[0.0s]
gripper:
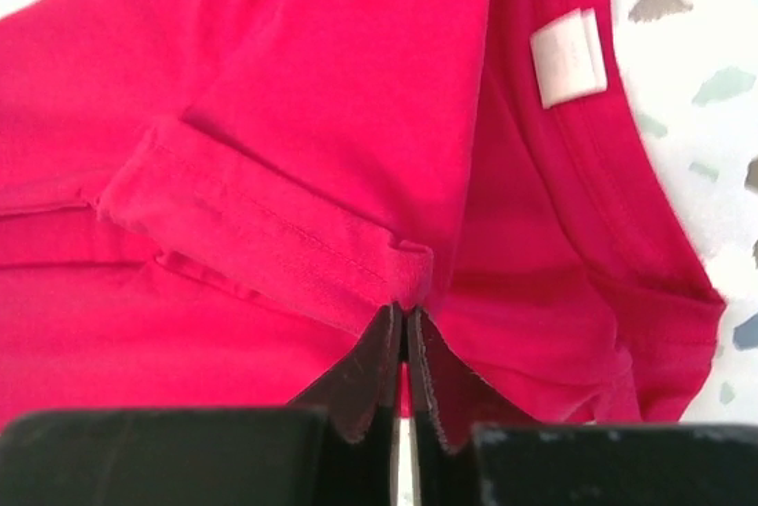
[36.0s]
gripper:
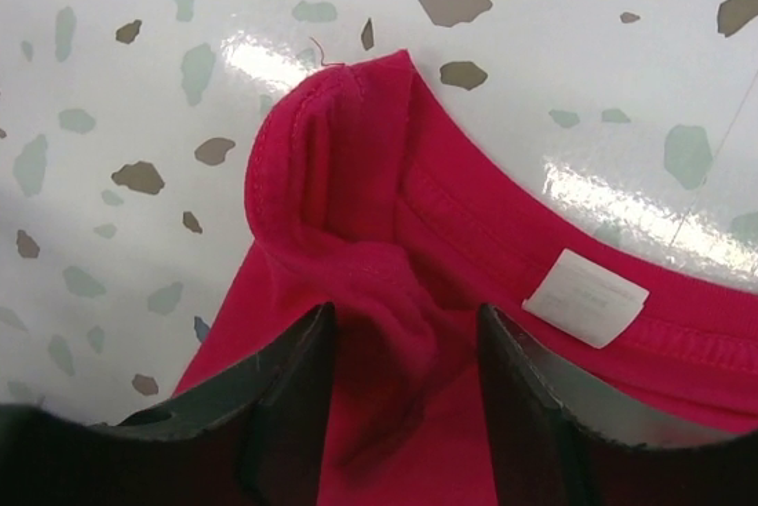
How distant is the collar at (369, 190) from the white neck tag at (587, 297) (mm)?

71

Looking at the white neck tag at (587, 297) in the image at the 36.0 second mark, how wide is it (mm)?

28

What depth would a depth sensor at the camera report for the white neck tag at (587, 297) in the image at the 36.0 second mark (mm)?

158

